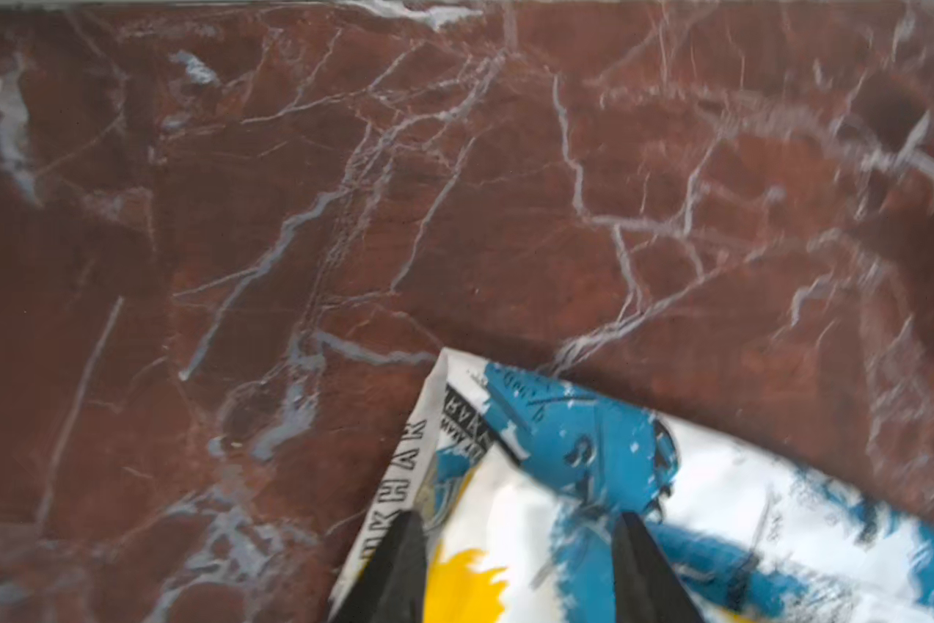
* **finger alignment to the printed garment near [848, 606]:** 12.0 centimetres to the right / 10.0 centimetres down
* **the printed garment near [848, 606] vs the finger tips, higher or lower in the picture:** lower
